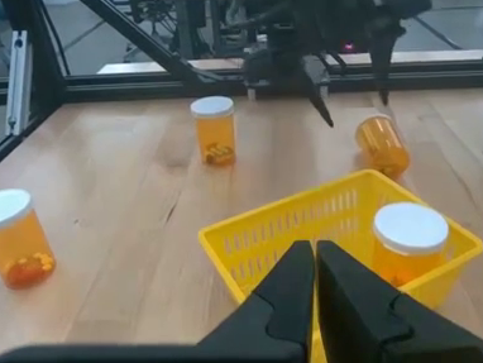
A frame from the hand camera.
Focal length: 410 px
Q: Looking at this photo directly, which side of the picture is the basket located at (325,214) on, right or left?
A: right
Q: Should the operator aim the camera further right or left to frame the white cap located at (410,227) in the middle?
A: right
